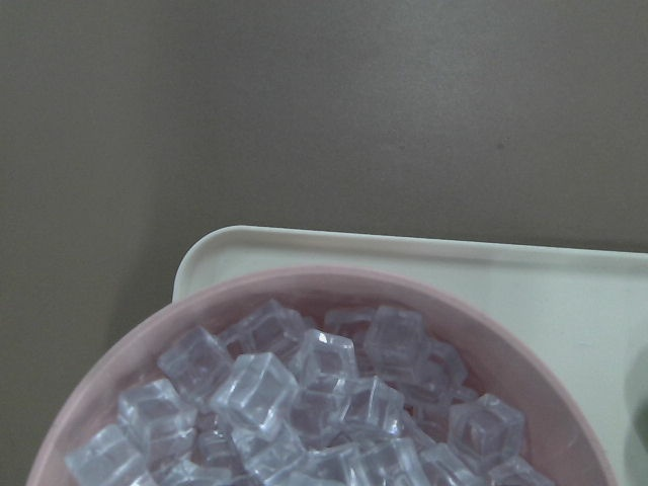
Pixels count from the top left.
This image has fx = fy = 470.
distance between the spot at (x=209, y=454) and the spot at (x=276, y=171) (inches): 5.9
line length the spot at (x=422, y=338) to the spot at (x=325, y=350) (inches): 1.6
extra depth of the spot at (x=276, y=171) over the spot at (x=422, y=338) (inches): 3.1
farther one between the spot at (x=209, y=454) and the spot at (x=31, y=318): spot at (x=31, y=318)
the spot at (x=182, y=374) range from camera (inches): 7.3
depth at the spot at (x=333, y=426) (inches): 7.5
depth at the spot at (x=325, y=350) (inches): 7.3
